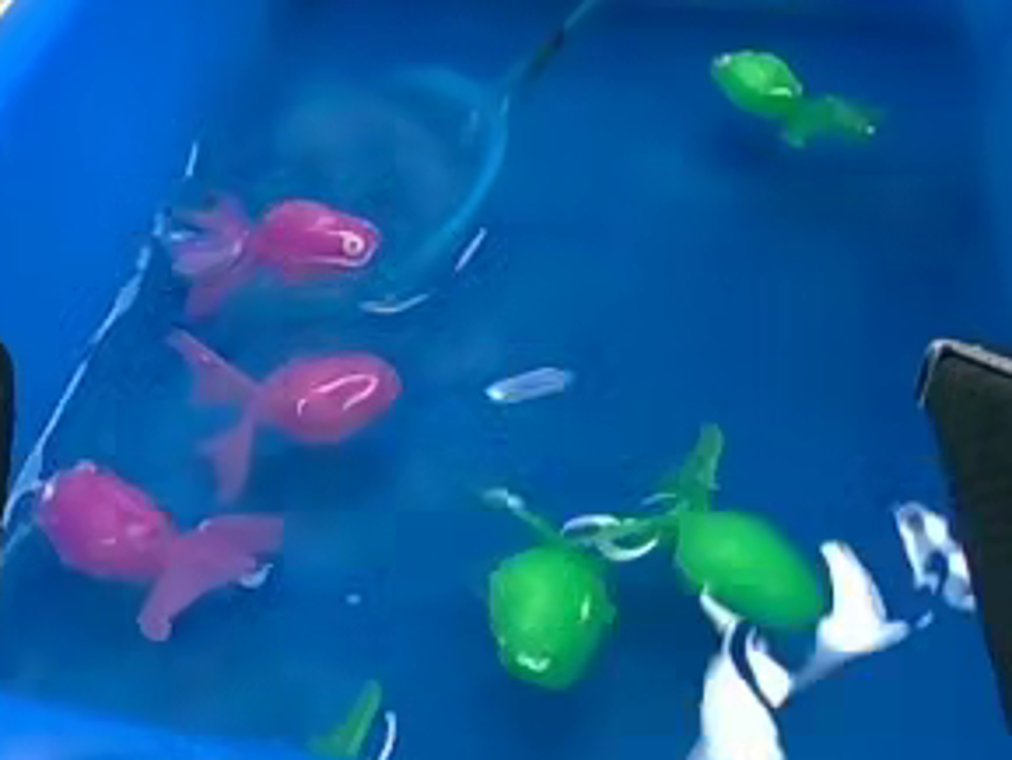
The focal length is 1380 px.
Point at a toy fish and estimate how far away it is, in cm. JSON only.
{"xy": [306, 243], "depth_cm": 26.2}
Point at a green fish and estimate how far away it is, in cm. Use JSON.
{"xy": [548, 593], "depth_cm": 19.7}
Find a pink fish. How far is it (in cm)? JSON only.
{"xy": [103, 523], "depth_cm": 21.3}
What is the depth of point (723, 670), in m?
0.200
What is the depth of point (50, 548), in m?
0.215
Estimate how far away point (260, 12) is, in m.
0.305
